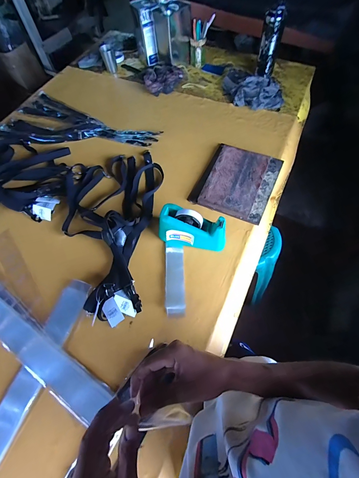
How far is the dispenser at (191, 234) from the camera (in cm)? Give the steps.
Edges: (159, 223), (225, 232)
Physical size ≈ 20.1 cm
Size in pixels = √((225 - 159)² + (232 - 223)²) = 67 px
Focal length ≈ 240 px
Depth = focal length × physical size / size in pixels = 240 × 20.1 / 67 = 72.0 cm
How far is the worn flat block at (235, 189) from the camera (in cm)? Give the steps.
Edges: (204, 170), (271, 194)
Physical size ≈ 25.0 cm
Size in pixels = √((271 - 204)² + (194 - 170)²) = 71 px
Depth = focal length × physical size / size in pixels = 240 × 25.0 / 71 = 84.5 cm
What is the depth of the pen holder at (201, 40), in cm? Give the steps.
Edges: (213, 13), (198, 68)
Physical size ≈ 27.5 cm
Size in pixels = √((213 - 198)² + (68 - 13)²) = 57 px
Depth = focal length × physical size / size in pixels = 240 × 27.5 / 57 = 115.8 cm
